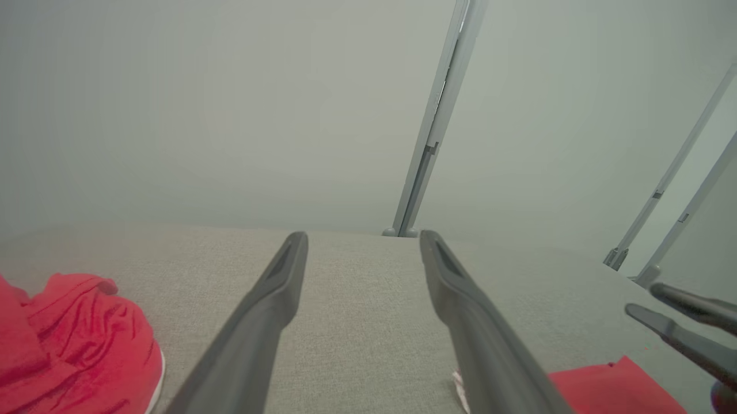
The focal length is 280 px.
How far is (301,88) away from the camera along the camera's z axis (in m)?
0.595

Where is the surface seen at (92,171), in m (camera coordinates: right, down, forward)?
(-0.567, -0.098, 0.555)

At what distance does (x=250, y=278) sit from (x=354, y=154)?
0.448 meters

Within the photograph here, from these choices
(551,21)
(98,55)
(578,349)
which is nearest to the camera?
(578,349)

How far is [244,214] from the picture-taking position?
0.689 meters

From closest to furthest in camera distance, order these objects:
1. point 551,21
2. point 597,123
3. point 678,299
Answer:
point 678,299 < point 551,21 < point 597,123

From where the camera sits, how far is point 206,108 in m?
0.564

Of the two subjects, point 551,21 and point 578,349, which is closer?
point 578,349

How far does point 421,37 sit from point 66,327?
0.715 m

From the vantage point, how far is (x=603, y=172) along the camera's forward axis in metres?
0.918

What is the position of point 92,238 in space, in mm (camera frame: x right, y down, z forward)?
(-347, 25, 339)

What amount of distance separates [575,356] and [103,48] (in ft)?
2.802

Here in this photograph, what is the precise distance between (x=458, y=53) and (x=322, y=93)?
13.04 inches

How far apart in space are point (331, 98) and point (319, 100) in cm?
2.8

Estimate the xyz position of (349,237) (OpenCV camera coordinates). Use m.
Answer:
(-0.032, 0.032, 0.471)

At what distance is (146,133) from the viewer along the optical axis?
553 mm

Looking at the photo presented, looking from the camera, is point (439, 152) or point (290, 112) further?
point (439, 152)

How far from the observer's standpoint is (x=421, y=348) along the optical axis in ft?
0.903

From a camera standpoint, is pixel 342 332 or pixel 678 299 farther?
pixel 342 332

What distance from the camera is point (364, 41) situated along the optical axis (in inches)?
22.96

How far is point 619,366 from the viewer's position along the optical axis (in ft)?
0.933

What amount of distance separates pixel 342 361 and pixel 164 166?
59.0 centimetres

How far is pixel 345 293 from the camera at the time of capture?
324 millimetres
